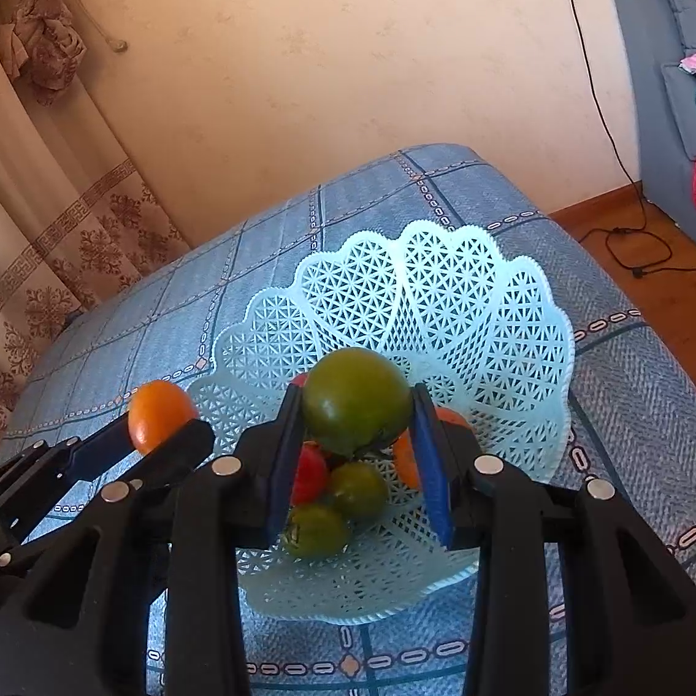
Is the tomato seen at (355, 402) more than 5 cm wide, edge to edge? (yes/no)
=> No
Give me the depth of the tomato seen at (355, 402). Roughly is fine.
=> Around 10 cm
